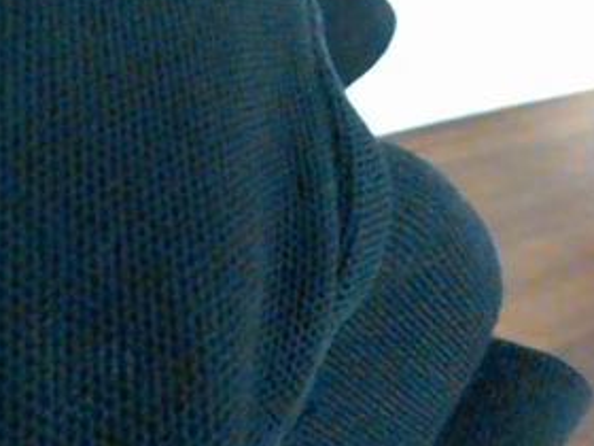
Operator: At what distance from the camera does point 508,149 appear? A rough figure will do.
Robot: Maybe 47 centimeters.
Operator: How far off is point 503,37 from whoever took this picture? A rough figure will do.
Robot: The depth is 39 centimeters.
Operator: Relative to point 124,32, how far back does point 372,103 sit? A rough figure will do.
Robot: 32 centimeters farther.
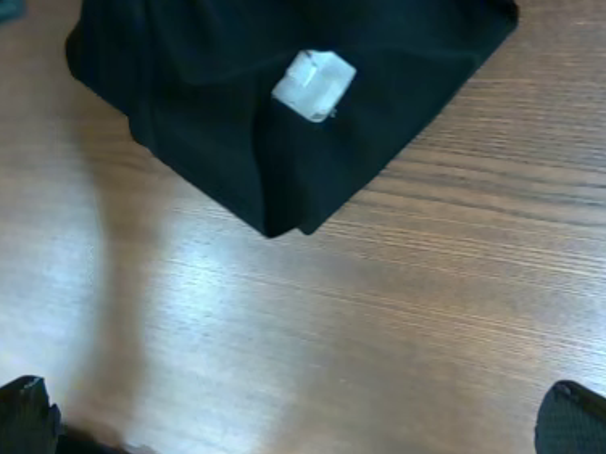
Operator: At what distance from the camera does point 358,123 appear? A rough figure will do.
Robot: Maybe 25 centimeters.
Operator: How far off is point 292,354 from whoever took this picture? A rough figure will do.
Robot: The depth is 38 centimeters.
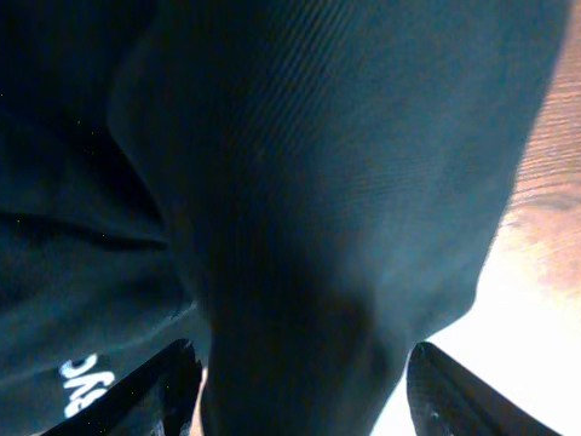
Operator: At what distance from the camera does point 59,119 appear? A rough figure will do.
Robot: Maybe 11 centimeters.
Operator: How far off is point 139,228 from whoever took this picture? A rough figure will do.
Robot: The depth is 13 centimeters.
